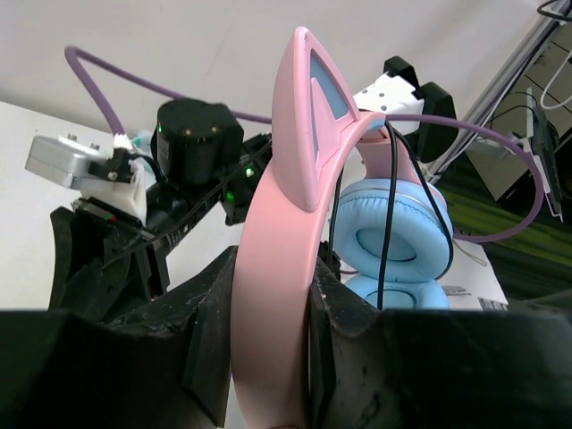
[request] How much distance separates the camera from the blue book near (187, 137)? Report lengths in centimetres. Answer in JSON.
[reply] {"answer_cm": null}
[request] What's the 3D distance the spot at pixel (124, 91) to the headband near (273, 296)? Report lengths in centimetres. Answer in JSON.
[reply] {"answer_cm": 82.1}
